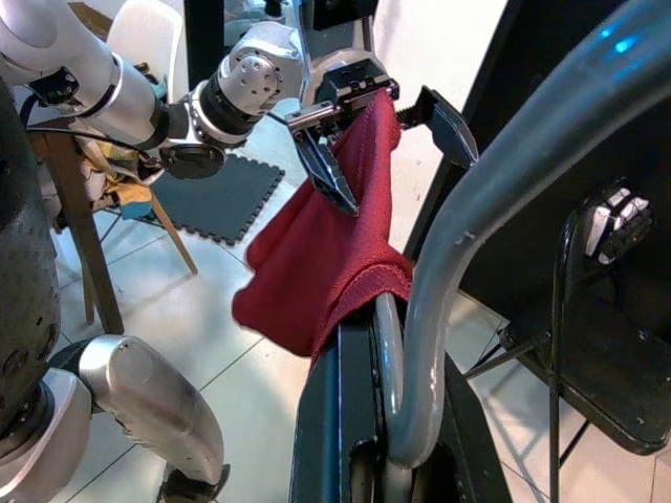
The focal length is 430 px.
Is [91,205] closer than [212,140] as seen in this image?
No

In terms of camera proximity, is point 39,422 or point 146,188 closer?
point 39,422

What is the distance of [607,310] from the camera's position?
998mm

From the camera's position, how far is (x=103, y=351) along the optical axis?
0.485 metres

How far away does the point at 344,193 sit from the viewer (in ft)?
0.735

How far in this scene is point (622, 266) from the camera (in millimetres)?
1010

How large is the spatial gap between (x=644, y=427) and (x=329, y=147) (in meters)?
0.934

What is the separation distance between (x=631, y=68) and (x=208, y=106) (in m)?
0.395

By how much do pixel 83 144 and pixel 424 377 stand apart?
1.031m

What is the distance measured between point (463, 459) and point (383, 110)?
182 mm

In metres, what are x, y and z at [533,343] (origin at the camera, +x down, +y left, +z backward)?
(0.201, -0.417, -0.870)

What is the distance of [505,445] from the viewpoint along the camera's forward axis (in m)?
1.050

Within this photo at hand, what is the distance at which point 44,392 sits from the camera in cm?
38.5

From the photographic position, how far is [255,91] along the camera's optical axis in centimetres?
35.8

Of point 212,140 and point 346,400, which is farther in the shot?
point 212,140

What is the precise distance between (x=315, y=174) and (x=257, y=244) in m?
0.106

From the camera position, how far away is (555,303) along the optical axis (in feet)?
2.757

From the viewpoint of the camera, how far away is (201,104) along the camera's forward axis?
0.400m

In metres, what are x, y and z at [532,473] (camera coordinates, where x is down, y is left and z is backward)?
(0.548, -0.484, -1.012)

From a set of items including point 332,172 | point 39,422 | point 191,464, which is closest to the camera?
point 332,172

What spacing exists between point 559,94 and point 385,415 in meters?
0.051

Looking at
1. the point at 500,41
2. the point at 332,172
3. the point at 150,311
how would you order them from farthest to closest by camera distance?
the point at 150,311, the point at 500,41, the point at 332,172

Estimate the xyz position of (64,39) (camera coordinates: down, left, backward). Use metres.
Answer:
(-0.143, 0.184, -0.292)
